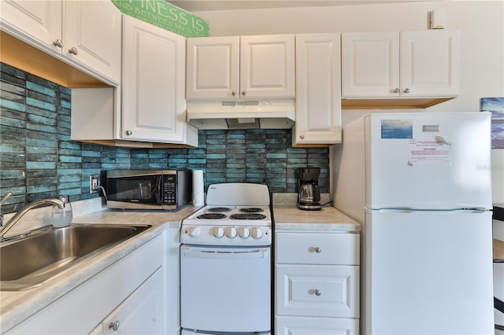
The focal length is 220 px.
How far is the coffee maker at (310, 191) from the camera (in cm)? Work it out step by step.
Opposite edges: (309, 167), (309, 210)
Actual size: about 33.6 cm
Size in pixels = 210 - 167 = 43 px
Distance from the camera = focal length * actual size / size in pixels = 220 * 33.6 / 43 = 171.9 cm
